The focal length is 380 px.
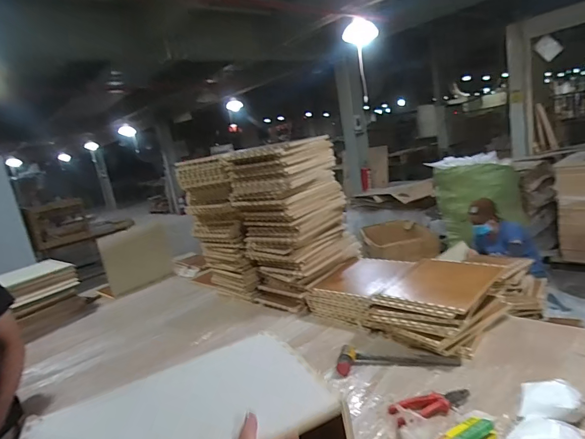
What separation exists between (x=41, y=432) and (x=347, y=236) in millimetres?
1309

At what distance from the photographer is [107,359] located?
1.344 metres

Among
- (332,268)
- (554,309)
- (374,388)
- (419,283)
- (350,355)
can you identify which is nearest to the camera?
(374,388)

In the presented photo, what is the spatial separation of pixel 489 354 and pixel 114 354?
1214 mm

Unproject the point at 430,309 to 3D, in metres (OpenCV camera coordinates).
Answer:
(0.389, 0.253, 1.061)

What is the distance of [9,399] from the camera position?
1.100m

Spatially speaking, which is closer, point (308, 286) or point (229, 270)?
point (308, 286)

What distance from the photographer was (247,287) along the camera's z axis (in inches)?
65.41

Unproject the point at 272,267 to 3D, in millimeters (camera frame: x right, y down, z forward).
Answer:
(-83, 200, 1566)

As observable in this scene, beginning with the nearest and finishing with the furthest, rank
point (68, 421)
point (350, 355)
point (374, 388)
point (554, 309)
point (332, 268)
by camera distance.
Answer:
1. point (68, 421)
2. point (374, 388)
3. point (350, 355)
4. point (332, 268)
5. point (554, 309)

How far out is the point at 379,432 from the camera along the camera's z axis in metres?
0.838

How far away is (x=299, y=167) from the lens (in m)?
1.404

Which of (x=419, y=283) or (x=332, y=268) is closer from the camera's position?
(x=419, y=283)

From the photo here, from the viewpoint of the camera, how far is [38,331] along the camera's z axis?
5.376 ft

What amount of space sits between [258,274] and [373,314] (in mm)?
615

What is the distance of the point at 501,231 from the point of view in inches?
97.74

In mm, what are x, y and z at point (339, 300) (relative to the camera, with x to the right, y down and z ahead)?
(165, 288, 1336)

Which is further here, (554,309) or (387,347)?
(554,309)

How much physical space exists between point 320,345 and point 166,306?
0.800m

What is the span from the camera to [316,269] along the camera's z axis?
1509mm

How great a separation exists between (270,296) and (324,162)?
2.006 feet

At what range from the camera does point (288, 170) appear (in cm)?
134.4

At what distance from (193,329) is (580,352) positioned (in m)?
1.227
